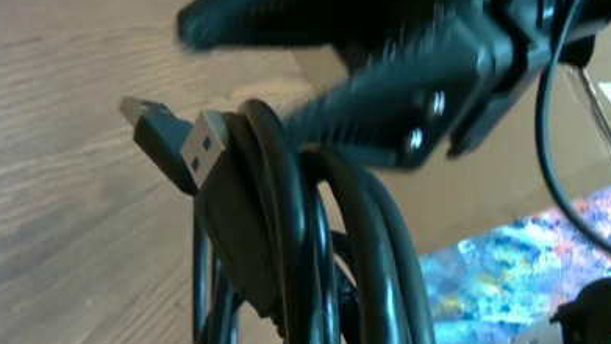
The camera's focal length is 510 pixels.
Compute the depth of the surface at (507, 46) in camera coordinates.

16.5 cm

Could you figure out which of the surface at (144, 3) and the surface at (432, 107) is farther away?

the surface at (144, 3)

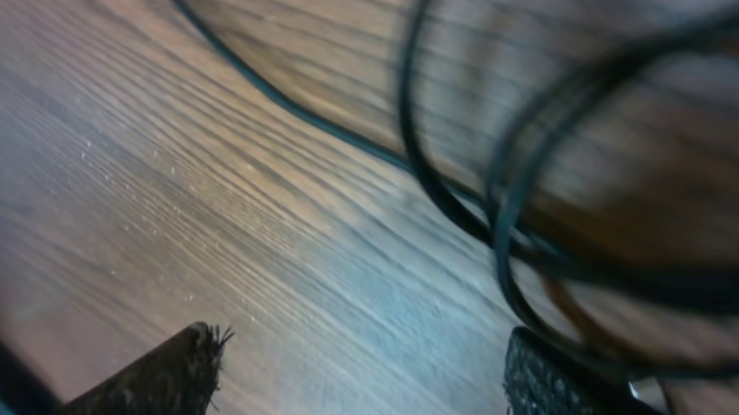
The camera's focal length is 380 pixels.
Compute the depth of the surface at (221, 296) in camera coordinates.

19.1 cm

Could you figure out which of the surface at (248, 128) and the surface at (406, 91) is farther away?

the surface at (248, 128)

